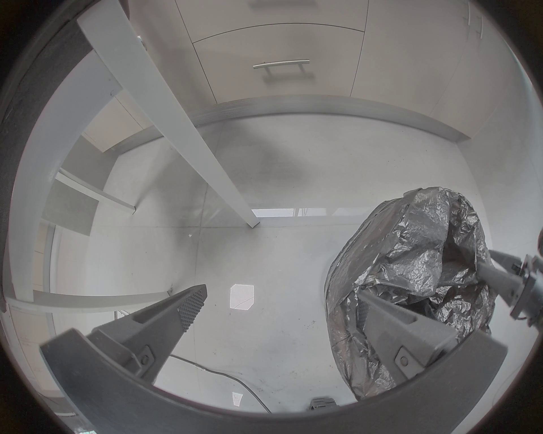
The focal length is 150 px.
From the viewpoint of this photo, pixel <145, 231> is 411 millimetres away.
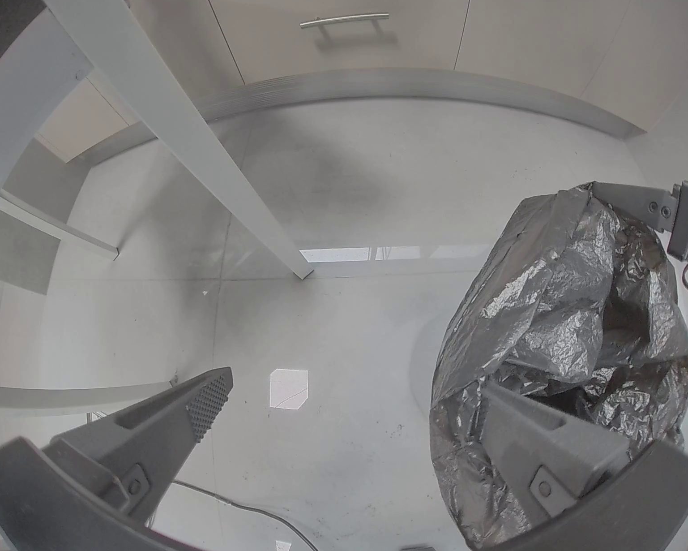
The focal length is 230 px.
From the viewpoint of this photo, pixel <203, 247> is 408 millimetres away.
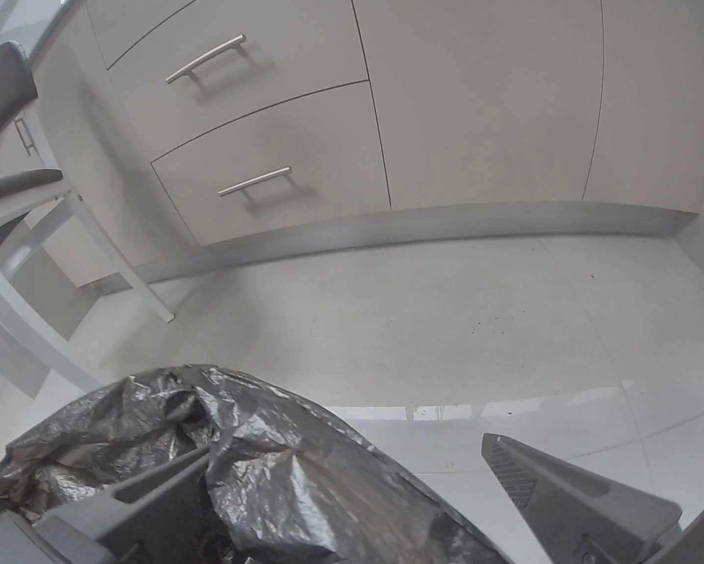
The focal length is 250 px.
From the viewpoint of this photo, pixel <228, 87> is 341 millimetres away.
